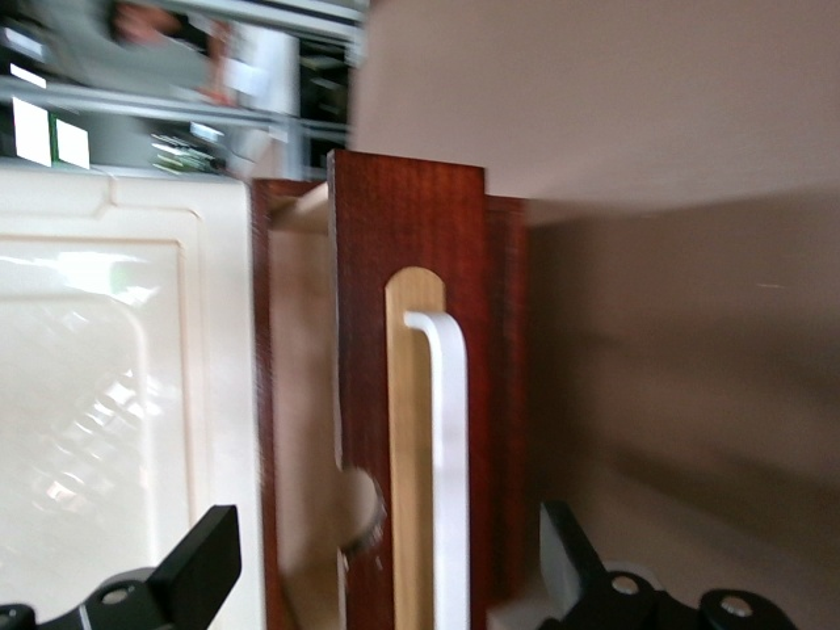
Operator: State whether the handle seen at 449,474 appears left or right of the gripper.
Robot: Right, judging by the image.
